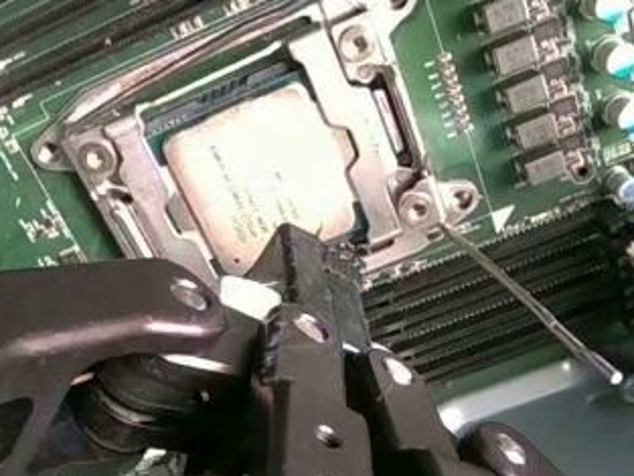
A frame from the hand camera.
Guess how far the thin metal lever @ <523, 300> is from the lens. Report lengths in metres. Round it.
0.23 metres.
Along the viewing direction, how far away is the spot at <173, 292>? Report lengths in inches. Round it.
4 inches.
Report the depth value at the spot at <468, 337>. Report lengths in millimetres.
240 millimetres.
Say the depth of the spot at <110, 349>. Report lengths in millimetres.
97 millimetres.
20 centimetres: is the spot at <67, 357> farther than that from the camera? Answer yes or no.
No.
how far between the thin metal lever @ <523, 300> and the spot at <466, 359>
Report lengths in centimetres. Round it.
3 centimetres.
